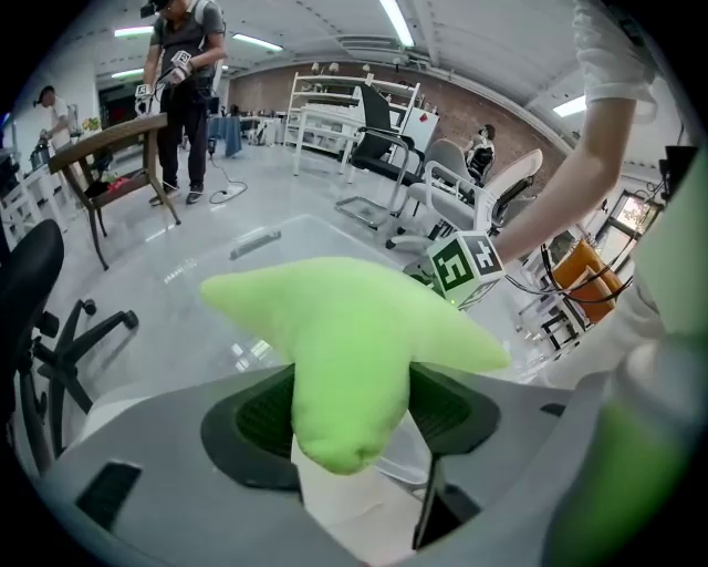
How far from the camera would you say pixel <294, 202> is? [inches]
49.9 inches

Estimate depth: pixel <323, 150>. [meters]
3.323 meters

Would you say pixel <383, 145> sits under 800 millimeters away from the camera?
no

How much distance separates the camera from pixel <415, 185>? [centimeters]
84.3 centimeters

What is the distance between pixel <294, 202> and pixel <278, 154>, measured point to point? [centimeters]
231.0 centimeters

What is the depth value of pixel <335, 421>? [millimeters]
65 millimeters

